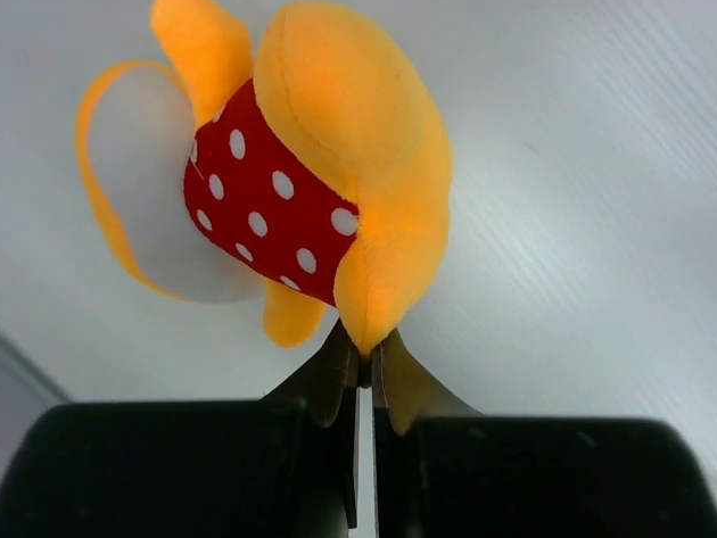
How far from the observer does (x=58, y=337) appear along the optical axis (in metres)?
0.311

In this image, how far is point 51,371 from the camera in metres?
0.320

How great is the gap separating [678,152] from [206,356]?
0.307m

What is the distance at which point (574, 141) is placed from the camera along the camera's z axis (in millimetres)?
237

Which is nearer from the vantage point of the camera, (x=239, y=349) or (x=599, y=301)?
(x=599, y=301)

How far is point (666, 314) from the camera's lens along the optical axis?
0.844 feet

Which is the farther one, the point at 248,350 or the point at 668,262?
the point at 248,350

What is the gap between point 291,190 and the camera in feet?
0.409

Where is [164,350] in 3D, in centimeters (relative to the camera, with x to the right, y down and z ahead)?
(-13.3, 5.6, 30.4)

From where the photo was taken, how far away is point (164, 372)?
1.013 feet

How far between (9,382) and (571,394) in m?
0.396

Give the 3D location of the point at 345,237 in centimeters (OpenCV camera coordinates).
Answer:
(-0.4, -0.9, 12.0)

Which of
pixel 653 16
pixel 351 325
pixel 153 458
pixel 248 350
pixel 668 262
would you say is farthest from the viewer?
pixel 248 350

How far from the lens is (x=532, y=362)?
0.903 feet

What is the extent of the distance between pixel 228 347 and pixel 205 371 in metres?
0.026

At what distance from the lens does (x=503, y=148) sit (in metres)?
0.242

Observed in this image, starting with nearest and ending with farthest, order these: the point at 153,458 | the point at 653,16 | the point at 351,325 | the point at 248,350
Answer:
1. the point at 153,458
2. the point at 351,325
3. the point at 653,16
4. the point at 248,350

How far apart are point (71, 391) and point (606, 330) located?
367mm

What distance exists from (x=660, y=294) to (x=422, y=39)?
0.198m

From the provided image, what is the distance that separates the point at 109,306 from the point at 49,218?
67 mm

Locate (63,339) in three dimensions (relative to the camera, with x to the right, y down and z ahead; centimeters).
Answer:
(-20.8, 5.0, 31.1)

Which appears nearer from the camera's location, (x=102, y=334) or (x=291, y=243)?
(x=291, y=243)

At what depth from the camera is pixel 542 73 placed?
0.754 feet
